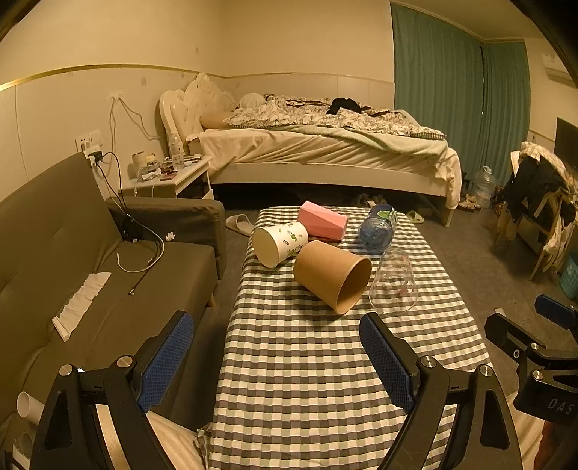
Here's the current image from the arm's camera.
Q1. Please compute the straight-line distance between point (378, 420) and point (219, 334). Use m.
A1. The distance is about 0.772 meters.

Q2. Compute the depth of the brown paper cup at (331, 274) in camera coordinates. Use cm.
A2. Roughly 29.3 centimeters.

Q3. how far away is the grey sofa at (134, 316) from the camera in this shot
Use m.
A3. The depth is 0.527 meters.

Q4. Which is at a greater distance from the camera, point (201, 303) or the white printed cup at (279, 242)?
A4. Farther: point (201, 303)

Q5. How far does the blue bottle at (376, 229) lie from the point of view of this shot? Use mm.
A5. Around 425 millimeters.

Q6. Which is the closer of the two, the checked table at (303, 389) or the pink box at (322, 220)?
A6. The checked table is nearer.

